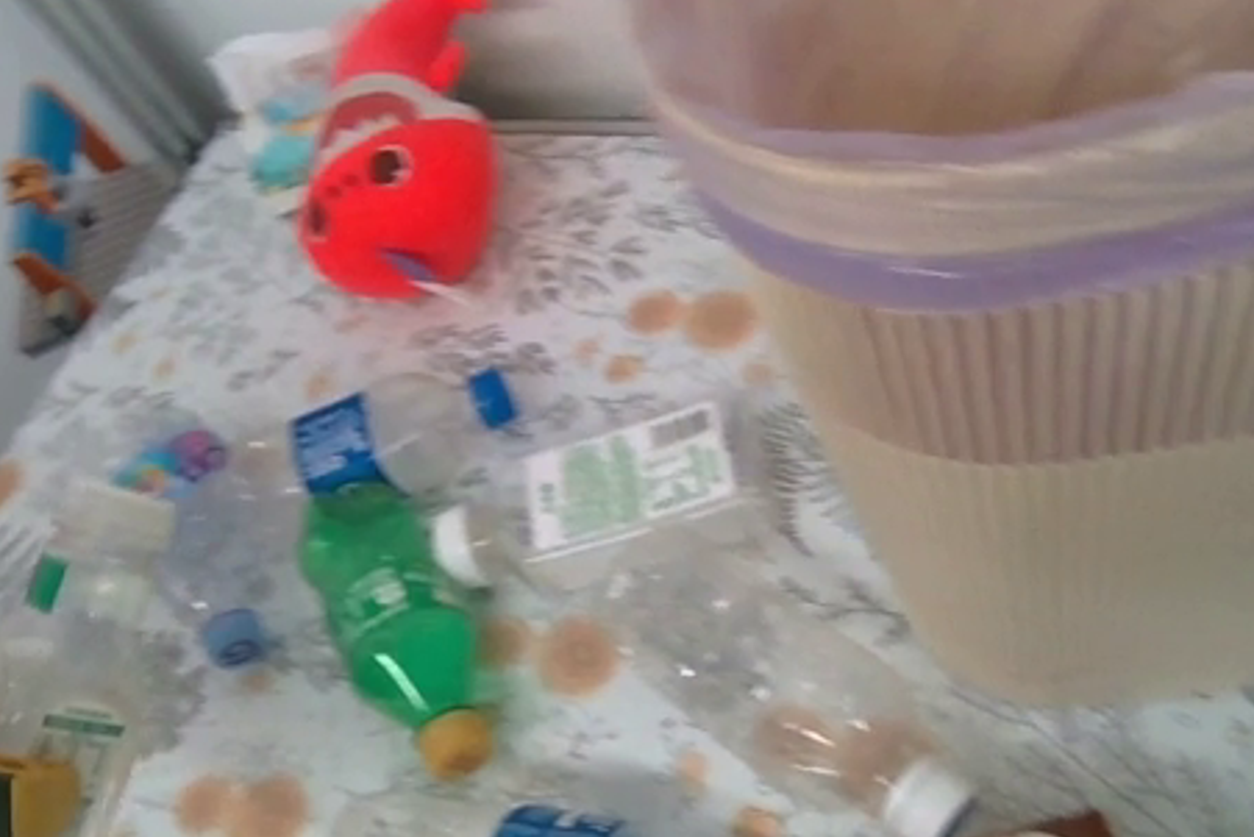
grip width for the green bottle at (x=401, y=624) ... 6.0 cm
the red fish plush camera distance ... 59.8 cm
